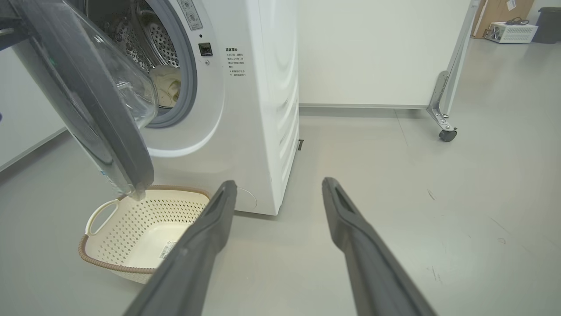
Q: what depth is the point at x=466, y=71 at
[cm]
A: 151.4
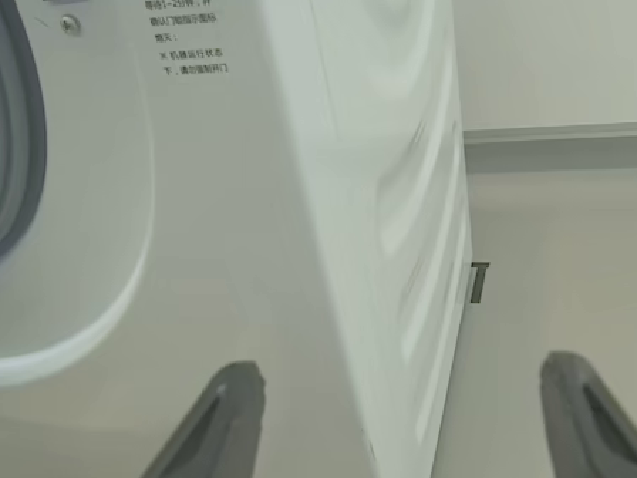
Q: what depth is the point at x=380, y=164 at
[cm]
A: 43.1
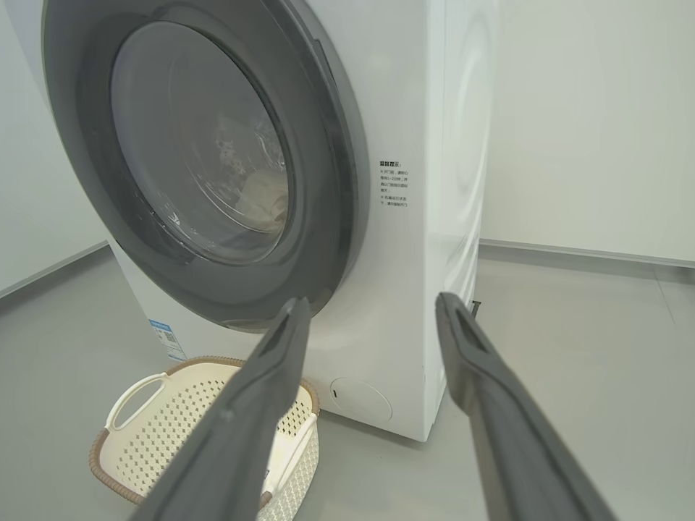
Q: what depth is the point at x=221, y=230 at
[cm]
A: 59.3
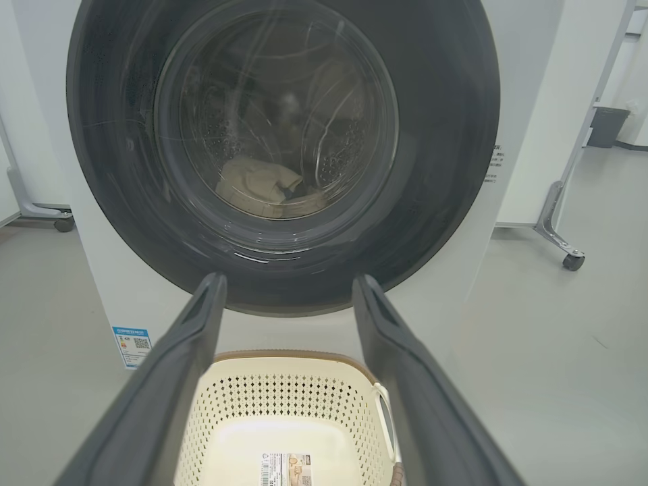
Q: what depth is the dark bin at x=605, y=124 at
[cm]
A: 288.2
